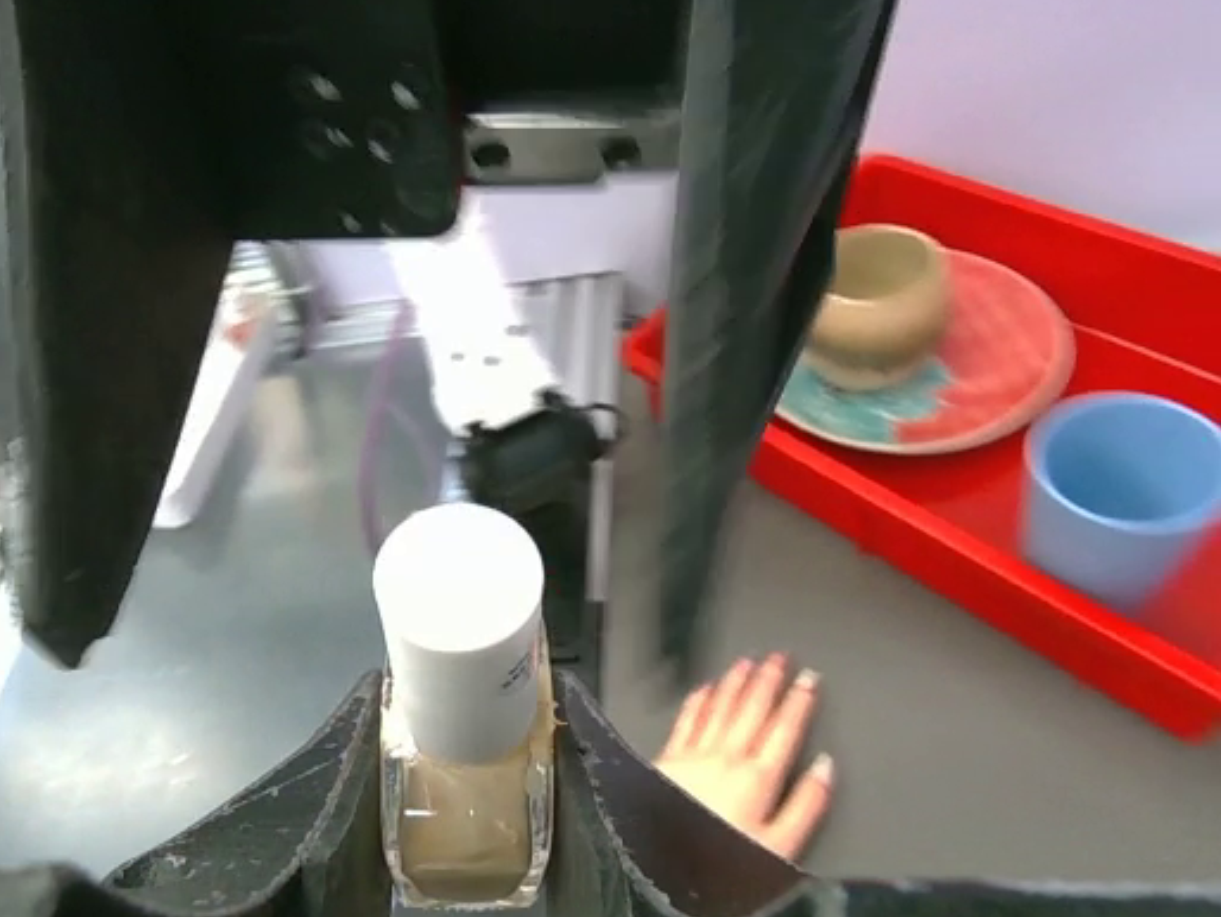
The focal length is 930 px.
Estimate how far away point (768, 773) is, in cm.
50.6
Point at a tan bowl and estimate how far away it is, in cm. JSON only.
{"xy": [875, 295], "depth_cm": 64.6}
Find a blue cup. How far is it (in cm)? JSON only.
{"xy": [1129, 500], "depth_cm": 49.7}
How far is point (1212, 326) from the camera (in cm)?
60.2
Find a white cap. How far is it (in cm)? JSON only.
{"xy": [464, 609], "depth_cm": 8.6}
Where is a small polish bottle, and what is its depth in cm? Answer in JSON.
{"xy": [466, 806], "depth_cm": 10.9}
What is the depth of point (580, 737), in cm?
11.5
